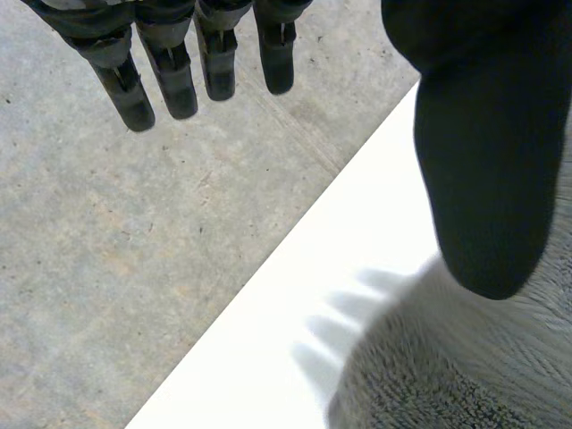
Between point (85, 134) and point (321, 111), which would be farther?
point (321, 111)

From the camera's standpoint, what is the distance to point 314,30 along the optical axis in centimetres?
54.6

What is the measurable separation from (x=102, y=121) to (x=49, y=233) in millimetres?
155

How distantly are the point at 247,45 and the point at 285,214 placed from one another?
0.255 m

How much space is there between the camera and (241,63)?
0.509 meters

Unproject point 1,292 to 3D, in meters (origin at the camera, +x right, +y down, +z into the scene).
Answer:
(-0.340, 0.090, 0.414)

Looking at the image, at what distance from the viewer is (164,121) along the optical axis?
0.474m

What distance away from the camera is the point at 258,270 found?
0.501 m

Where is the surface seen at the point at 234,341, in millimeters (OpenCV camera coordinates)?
(-57, 137, 385)

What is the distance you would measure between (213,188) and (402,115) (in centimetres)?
30.3

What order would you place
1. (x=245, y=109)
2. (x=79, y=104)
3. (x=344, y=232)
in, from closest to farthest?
(x=344, y=232) → (x=79, y=104) → (x=245, y=109)

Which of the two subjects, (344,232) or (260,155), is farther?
(260,155)

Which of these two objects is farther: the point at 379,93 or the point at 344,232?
the point at 379,93

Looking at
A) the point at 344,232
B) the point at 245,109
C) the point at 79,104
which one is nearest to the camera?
the point at 344,232

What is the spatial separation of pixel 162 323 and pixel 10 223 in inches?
8.66

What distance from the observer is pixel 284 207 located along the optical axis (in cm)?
52.9

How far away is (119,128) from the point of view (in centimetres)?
45.6

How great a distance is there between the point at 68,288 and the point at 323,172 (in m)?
0.384

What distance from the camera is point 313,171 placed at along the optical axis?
544mm

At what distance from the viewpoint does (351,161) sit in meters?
0.552

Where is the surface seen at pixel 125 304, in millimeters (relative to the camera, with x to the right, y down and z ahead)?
(-211, 114, 457)

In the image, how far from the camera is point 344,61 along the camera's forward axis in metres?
0.563

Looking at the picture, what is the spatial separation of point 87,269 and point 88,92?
22.6cm
